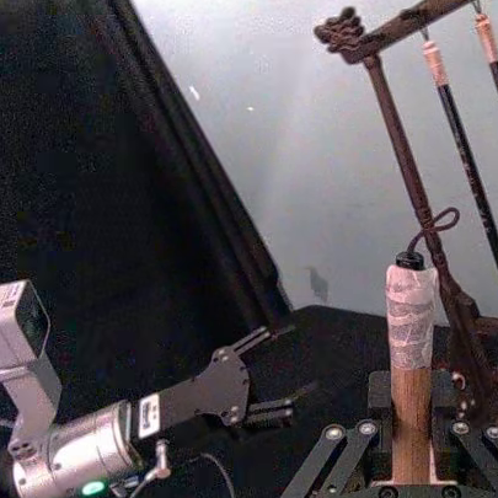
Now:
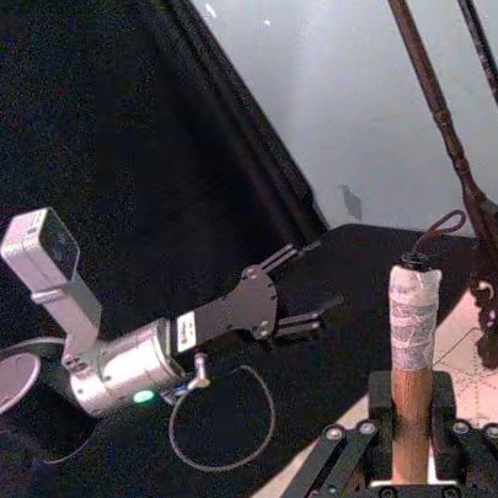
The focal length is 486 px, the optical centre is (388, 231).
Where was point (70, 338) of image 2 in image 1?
[21, 421]
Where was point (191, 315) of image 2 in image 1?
[155, 398]
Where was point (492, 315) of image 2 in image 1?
[463, 406]
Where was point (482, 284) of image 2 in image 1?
[455, 375]
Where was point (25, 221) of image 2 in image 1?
[0, 294]
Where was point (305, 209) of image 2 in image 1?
[269, 290]
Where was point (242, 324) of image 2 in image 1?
[211, 408]
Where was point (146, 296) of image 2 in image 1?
[92, 375]
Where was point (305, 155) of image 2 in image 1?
[275, 236]
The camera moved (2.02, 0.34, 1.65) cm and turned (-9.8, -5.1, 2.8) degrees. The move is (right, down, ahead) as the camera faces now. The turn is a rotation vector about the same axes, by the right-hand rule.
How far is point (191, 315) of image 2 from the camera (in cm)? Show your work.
In image 1: (155, 398)
Lens distortion: small
With the camera's turn undone = (155, 398) rotated by (9.8, 5.1, -2.8) degrees = (221, 314)
Disparity in x = 221 − 191 = 30 px
Pixels from centre = 221 − 388 = -167 px
Depth = (focal length × move right − pixels from centre × move ahead) / disparity = (486 × 2.02 − (-167) × 1.65) / 30 = (981.72 − (-275.55)) / 30 = 1257.27 / 30 = 41.9 cm
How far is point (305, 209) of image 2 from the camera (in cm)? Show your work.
In image 1: (269, 290)
Lens distortion: small
With the camera's turn undone = (269, 290) rotated by (9.8, 5.1, -2.8) degrees = (316, 211)
Disparity in x = 316 − 305 = 11 px
Pixels from centre = 316 − 388 = -72 px
Depth = (focal length × move right − pixels from centre × move ahead) / disparity = (486 × 2.02 − (-72) × 1.65) / 11 = (981.72 − (-118.8)) / 11 = 1100.52 / 11 = 100.0 cm
